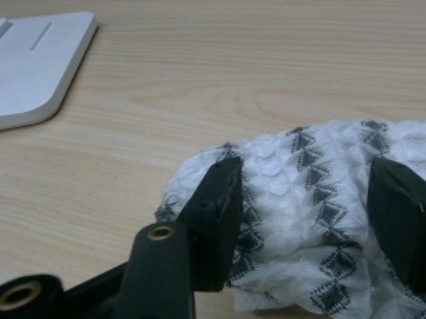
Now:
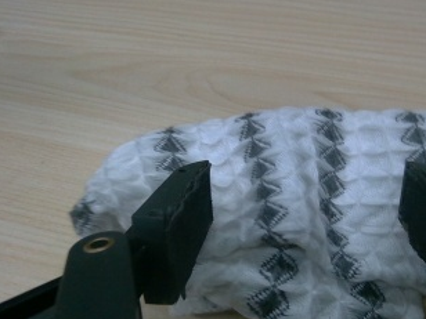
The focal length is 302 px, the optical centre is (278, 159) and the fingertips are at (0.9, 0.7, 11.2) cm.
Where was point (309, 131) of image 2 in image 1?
[356, 141]
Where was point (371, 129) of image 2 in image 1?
[416, 137]
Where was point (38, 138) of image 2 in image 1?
[109, 157]
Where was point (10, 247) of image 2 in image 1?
[93, 251]
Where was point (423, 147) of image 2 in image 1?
out of view
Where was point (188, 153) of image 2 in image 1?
[246, 165]
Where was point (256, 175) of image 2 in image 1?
[310, 182]
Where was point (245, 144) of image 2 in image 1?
[297, 155]
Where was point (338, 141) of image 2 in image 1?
[384, 150]
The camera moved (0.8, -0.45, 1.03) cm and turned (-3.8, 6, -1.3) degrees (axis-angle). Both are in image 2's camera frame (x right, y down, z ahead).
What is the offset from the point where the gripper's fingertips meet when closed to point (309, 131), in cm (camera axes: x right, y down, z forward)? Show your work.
Match in image 1: (356, 141)
Lens distortion: small, but the point shifts too little to triangulate reliably
Depth by eye ≈ 11.9 cm
Right of the camera = (x − centre x) × depth / focal length = (309 − 278) × 11.9 / 302 = 1.2 cm
Down from the camera = (y − centre y) × depth / focal length = (131 − 159) × 11.9 / 302 = -1.1 cm
Offset = (right, down, depth) − fingertips = (1.2, -1.1, 11.9) − (0.9, 0.7, 11.2) = (0.3, -1.8, 0.7) cm
Between the fingers? maybe
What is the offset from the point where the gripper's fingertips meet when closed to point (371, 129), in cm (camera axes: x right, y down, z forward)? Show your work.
Match in image 1: (416, 137)
Lens distortion: small, but the point shifts too little to triangulate reliably
Depth by eye ≈ 12.2 cm
Right of the camera = (x − centre x) × depth / focal length = (371 − 278) × 12.2 / 302 = 3.8 cm
Down from the camera = (y − centre y) × depth / focal length = (129 − 159) × 12.2 / 302 = -1.2 cm
Offset = (right, down, depth) − fingertips = (3.8, -1.2, 12.2) − (0.9, 0.7, 11.2) = (2.9, -1.9, 1.0) cm
Between the fingers? maybe
